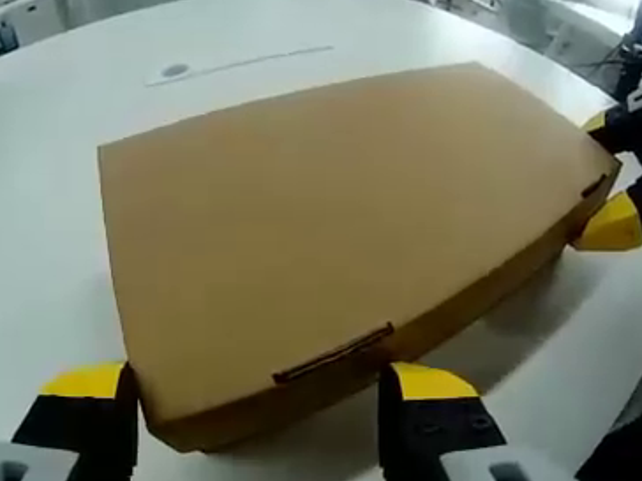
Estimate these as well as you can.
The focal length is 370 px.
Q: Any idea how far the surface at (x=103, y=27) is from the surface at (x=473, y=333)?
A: ~97cm
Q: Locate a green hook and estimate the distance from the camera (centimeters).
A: not visible
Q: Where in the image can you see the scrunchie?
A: no scrunchie visible
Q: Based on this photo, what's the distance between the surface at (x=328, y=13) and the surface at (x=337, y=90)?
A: ~60cm
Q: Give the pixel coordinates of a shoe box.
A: (x=348, y=226)
